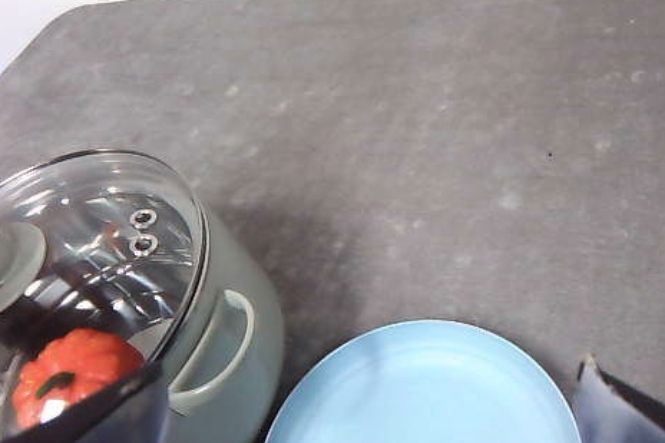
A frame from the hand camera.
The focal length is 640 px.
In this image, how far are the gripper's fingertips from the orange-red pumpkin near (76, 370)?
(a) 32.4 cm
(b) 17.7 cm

(a)

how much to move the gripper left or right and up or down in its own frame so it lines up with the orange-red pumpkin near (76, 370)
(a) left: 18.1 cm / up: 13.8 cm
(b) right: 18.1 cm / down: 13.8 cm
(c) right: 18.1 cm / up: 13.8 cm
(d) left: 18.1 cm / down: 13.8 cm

(d)

